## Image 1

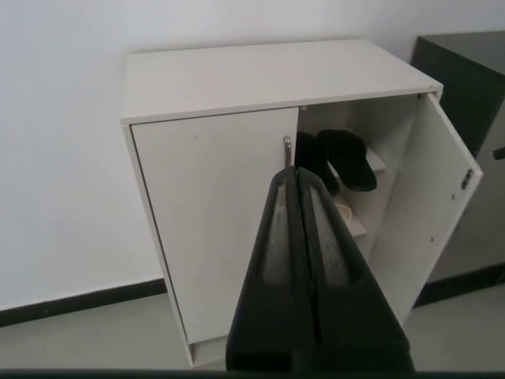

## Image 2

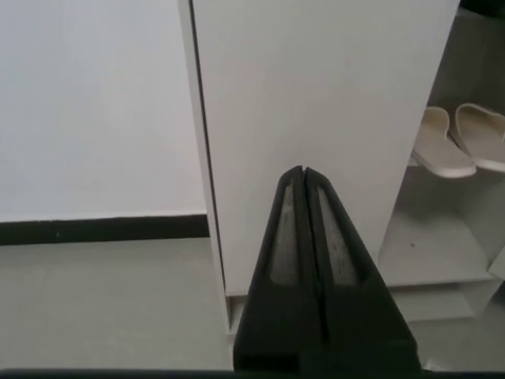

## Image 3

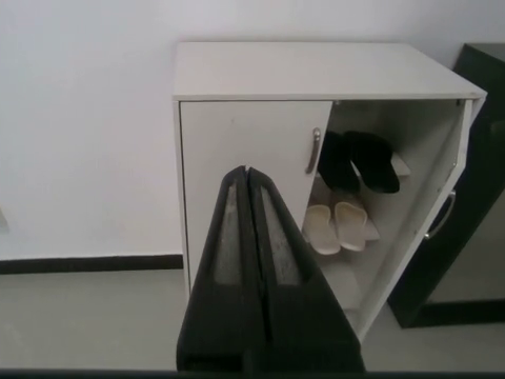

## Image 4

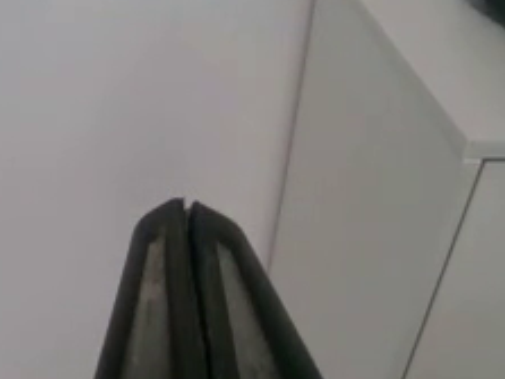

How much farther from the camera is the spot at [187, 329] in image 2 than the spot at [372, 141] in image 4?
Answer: 214 mm
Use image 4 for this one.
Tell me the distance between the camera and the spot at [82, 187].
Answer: 679 mm
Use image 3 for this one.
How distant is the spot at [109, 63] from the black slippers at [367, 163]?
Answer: 631 mm
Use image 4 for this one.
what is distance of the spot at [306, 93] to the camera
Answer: 634 mm
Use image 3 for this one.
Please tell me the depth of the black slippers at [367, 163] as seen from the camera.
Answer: 810 mm
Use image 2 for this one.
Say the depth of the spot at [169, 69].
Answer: 629 mm
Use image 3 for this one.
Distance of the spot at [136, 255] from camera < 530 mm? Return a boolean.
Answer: false
